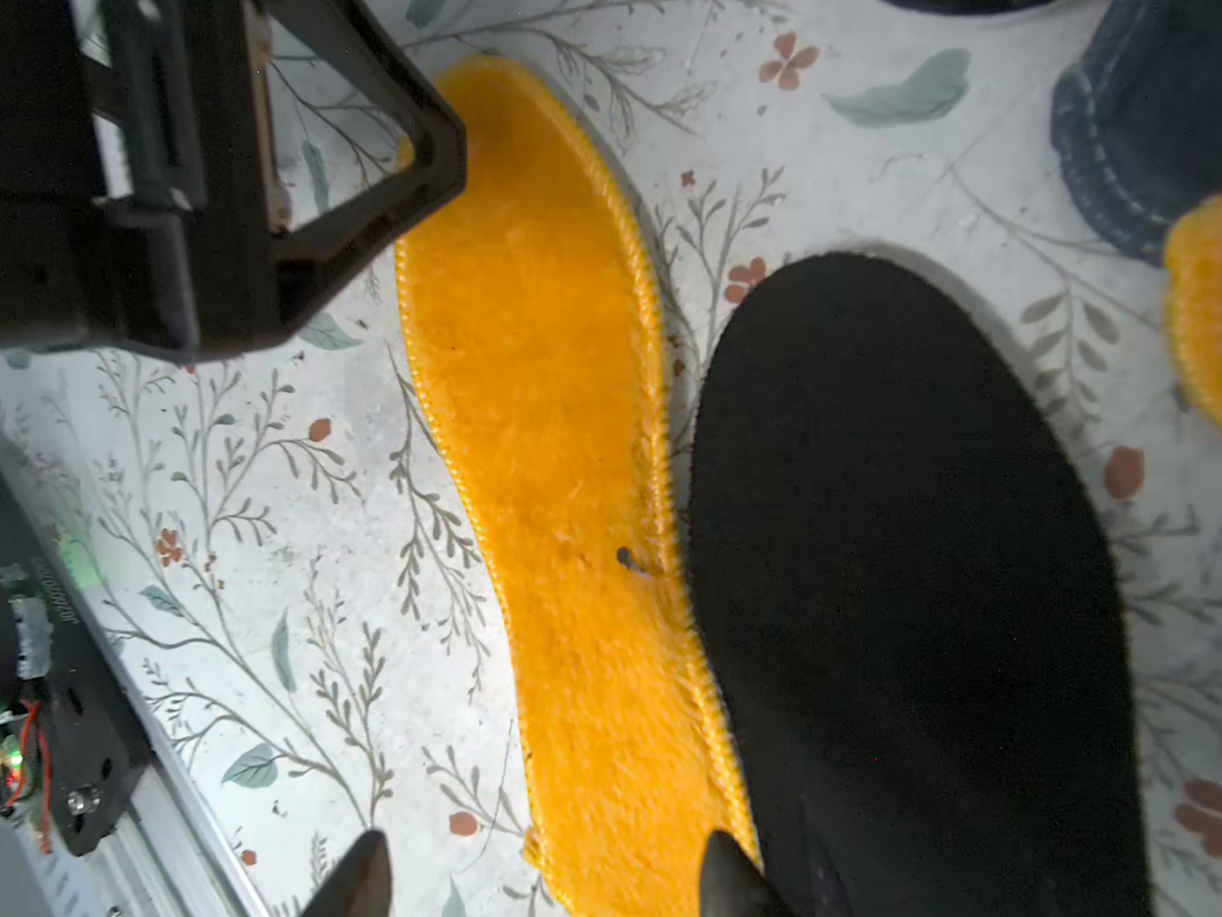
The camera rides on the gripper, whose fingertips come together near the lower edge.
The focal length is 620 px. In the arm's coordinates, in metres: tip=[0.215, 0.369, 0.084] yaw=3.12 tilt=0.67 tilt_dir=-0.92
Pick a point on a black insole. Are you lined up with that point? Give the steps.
Black insole: pixel (919, 595)
Going straight down, the gripper lands at: (673, 744)
Error right in the picture ≈ 0.054 m
Error up in the picture ≈ 0.037 m
Picture right, in the arm's axes = (cos(yaw), sin(yaw)) = (cos(3.12), sin(3.12)) = (-1.000, 0.022)
Picture up, in the arm's axes = (-sin(yaw), cos(yaw)) = (-0.022, -1.000)
Move = error right × picture right + error up × picture up = 0.054 × (-1.000, 0.022) + 0.037 × (-0.022, -1.000) = (-0.055, -0.036) m
Target = tip + move = (0.215, 0.369) + (-0.055, -0.036) = (0.160, 0.333) m
Length of the move = √((-0.055)² + (-0.036)²) = 0.066 m
Lined up (within 0.02 m)? 0.066 ≥ 0.02, so no
